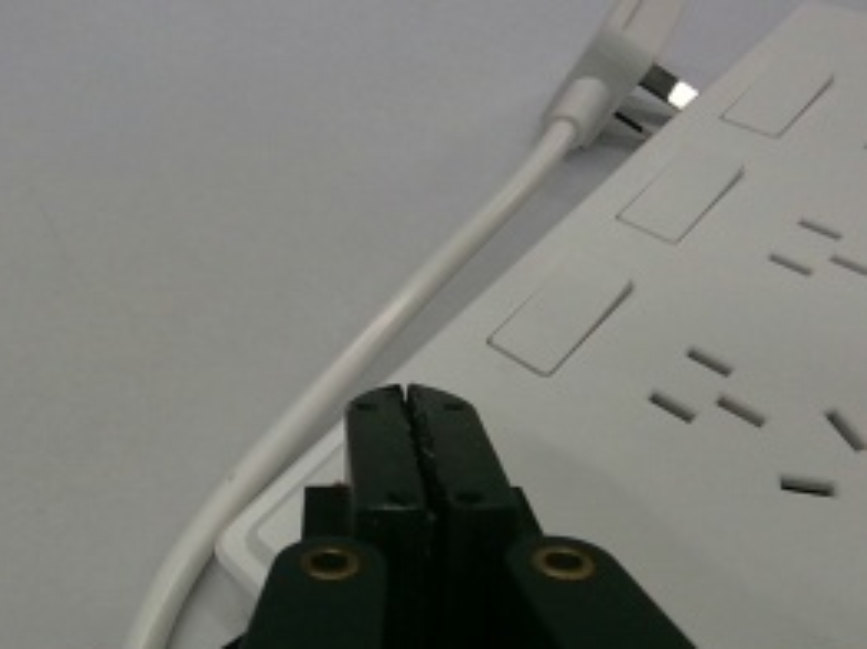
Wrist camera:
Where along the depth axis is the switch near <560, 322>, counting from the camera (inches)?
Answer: ~5 inches
